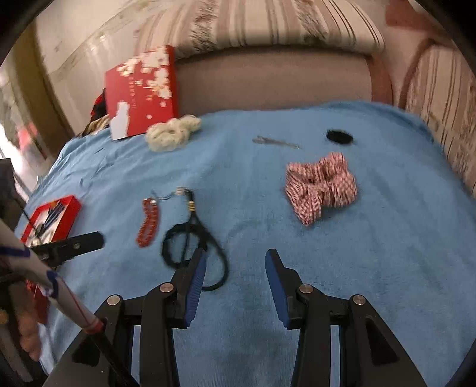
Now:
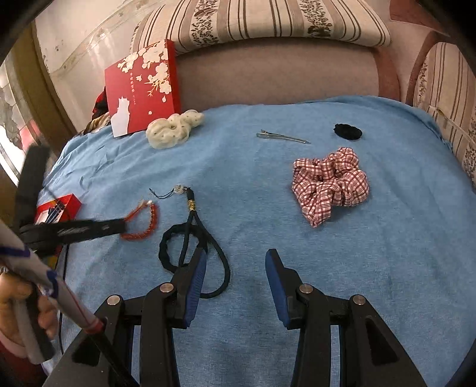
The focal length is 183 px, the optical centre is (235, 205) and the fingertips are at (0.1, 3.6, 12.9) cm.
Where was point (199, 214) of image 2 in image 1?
[199, 214]
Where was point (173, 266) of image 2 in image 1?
[175, 263]
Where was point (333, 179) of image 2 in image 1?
[323, 181]
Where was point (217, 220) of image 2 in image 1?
[216, 220]
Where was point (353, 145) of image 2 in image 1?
[344, 150]
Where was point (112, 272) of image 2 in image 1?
[115, 270]
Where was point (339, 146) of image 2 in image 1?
[330, 151]
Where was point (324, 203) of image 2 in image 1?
[315, 204]
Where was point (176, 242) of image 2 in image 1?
[178, 241]
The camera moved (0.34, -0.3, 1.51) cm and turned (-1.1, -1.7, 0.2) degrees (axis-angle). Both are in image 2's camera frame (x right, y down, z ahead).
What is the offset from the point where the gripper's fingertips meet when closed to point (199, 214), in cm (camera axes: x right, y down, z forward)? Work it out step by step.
Match in image 1: (199, 214)
Lens distortion: small
Without the rotation = (199, 214) rotated by (1.1, 1.7, -0.2) degrees = (205, 211)
Parallax in x = 205 − 199 = 6 px, too small to triangulate
Depth by eye ≈ 20.3 cm
Right of the camera = (x − centre x) × depth / focal length = (199 − 235) × 20.3 / 183 = -4.0 cm
Down from the camera = (y − centre y) × depth / focal length = (214 − 205) × 20.3 / 183 = 1.0 cm
Offset = (right, down, depth) − fingertips = (-4.0, 1.0, 20.3) − (0.1, 3.6, 12.9) = (-4.1, -2.6, 7.4) cm
Between the fingers? no
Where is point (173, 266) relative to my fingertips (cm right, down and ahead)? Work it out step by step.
Match in image 1: (175, 263)
Lens distortion: small
Without the rotation = (175, 263) rotated by (1.1, 1.7, -0.2) degrees = (181, 259)
Parallax in x = 181 − 173 = 8 px, too small to triangulate
Depth by eye ≈ 16.8 cm
Right of the camera ≈ -6.1 cm
Down from the camera ≈ 6.1 cm
Offset = (right, down, depth) − fingertips = (-6.1, 6.1, 16.8) − (0.1, 3.6, 12.9) = (-6.2, 2.5, 3.9) cm
Between the fingers? no
